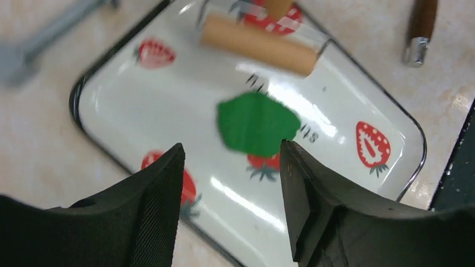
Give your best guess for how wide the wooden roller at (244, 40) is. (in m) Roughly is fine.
About 0.03 m across.
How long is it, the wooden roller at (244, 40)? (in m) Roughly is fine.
0.10 m.
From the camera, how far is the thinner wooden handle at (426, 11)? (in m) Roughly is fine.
That's 0.38 m.
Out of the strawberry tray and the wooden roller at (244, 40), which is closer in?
Going with the wooden roller.
